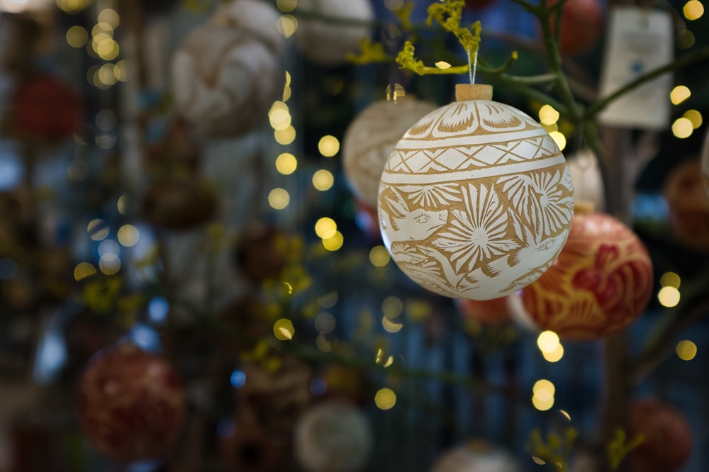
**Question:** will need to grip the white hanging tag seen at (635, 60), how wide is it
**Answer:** roughly 0.047 m

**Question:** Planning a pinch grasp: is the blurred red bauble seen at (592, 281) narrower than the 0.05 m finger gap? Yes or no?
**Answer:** no

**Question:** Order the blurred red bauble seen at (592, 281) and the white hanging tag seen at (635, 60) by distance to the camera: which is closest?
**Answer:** the blurred red bauble

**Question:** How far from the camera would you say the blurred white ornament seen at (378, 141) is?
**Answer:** roughly 0.660 m

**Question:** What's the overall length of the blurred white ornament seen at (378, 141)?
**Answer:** roughly 0.064 m

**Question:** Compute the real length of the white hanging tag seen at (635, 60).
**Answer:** roughly 0.082 m

